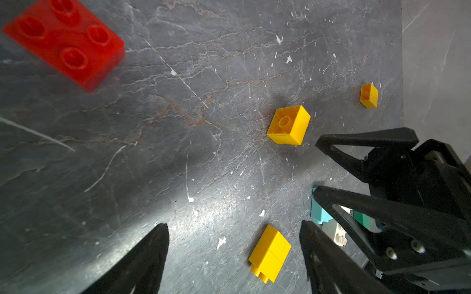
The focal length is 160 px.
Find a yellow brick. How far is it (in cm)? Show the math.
Position in the image: (270, 254)
Opposite edges: (254, 247), (283, 263)
Size in pixels = √((283 − 254)² + (263 − 247)²) = 33 px
Actual size ≈ 3.5 cm
Distance from the camera = focal length × actual size ÷ size in pixels = 160 × 3.5 ÷ 33 = 17.0 cm
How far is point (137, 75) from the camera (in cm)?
11.1
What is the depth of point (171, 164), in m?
0.124
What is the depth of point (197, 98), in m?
0.134
